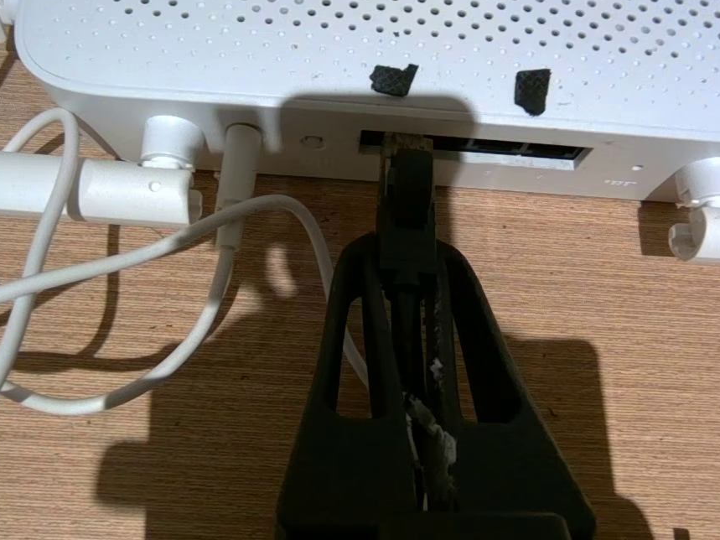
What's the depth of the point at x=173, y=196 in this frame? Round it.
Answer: Its depth is about 12 centimetres.
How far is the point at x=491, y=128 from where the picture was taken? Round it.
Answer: I'd estimate 12 centimetres.
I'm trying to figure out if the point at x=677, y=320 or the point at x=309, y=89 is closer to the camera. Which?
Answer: The point at x=309, y=89, by the look of it.
